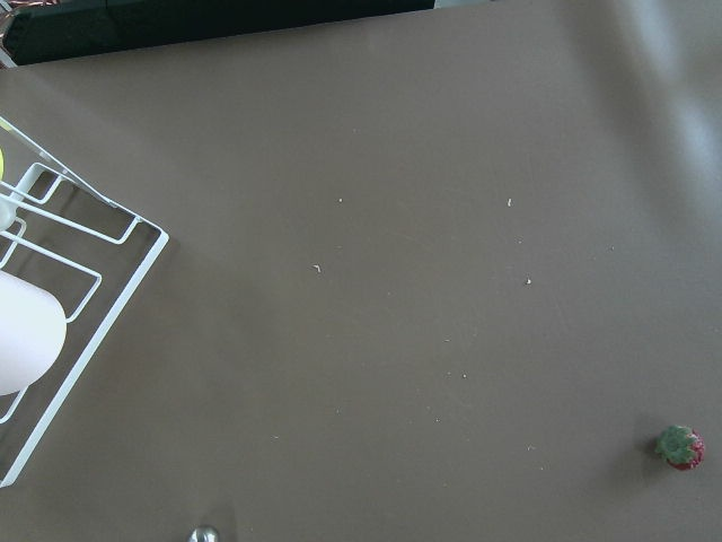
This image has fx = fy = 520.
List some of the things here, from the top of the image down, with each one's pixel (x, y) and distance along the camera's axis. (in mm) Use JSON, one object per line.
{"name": "white wire dish rack", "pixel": [64, 237], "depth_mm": 440}
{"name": "white cup", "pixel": [33, 323], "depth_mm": 316}
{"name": "red strawberry", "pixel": [681, 447], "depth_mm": 388}

